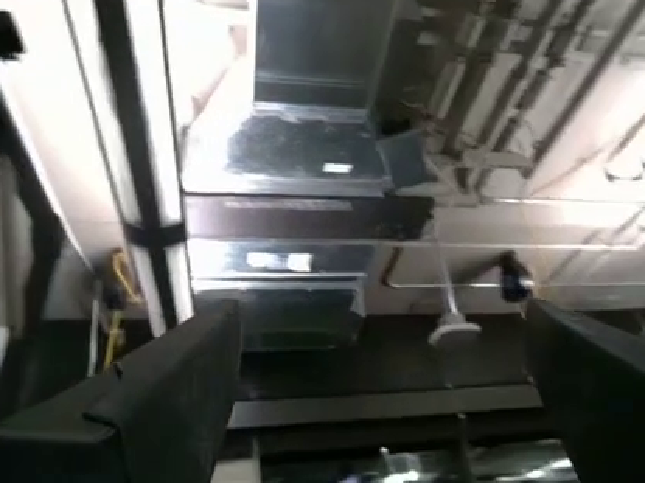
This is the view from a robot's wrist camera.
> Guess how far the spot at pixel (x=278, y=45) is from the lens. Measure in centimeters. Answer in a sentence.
The camera sees the spot at pixel (x=278, y=45) at a depth of 145.7cm.
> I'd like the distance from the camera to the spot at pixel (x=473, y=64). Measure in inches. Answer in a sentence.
Seen from the camera, the spot at pixel (x=473, y=64) lies at a depth of 66.5in.
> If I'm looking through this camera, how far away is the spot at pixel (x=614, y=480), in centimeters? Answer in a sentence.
The spot at pixel (x=614, y=480) has a depth from the camera of 7.6cm.
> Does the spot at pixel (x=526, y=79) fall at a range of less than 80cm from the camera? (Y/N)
N
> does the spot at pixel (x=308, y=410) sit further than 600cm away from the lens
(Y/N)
N
